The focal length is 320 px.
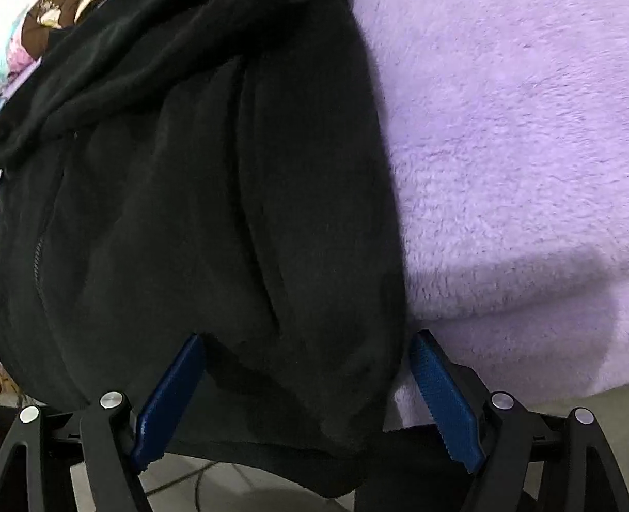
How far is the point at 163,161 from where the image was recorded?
0.128 metres

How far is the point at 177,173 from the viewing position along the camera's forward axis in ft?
0.405

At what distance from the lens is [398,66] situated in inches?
4.63

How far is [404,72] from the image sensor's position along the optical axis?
0.379 ft

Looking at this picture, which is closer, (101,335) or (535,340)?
(535,340)

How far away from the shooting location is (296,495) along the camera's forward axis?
470mm

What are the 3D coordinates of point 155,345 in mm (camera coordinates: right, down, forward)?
(-69, 39, 123)

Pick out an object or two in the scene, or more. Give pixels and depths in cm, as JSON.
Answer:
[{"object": "blanket", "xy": [546, 140], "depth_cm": 8.3}]

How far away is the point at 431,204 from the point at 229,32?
0.126 metres

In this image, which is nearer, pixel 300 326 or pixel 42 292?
pixel 300 326

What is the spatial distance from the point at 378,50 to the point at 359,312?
117 mm

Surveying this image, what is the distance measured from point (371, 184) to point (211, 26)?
0.116 metres

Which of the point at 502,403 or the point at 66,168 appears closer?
the point at 502,403

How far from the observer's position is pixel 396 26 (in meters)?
0.124

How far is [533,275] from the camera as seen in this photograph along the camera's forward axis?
8.6 cm

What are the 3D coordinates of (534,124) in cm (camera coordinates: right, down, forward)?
(7.7, -4.5, 8.5)

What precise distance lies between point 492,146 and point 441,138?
19 millimetres

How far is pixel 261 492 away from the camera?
0.485 metres
